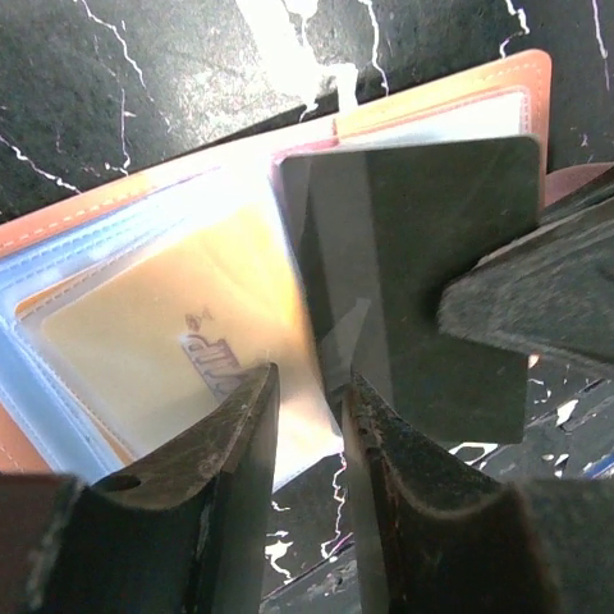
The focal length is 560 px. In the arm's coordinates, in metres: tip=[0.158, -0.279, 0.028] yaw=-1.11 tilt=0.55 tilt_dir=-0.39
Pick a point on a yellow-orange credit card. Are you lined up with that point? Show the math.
Yellow-orange credit card: pixel (155, 321)
Where the gripper would land: (302, 372)
Error right in the image ≈ -0.036 m
Error up in the image ≈ 0.024 m
Image right, in the arm's axes = (cos(yaw), sin(yaw)) = (cos(-1.11), sin(-1.11)) = (0.445, -0.896)
Image up, in the arm's axes = (-sin(yaw), cos(yaw)) = (0.896, 0.445)
Move = error right × image right + error up × image up = -0.036 × (0.445, -0.896) + 0.024 × (0.896, 0.445) = (0.005, 0.043) m
Target = tip + move = (0.158, -0.279) + (0.005, 0.043) = (0.163, -0.236) m
Length of the move = √(0.005² + 0.043²) = 0.043 m
Lined up (within 0.02 m)? 0.043 ≥ 0.02, so no
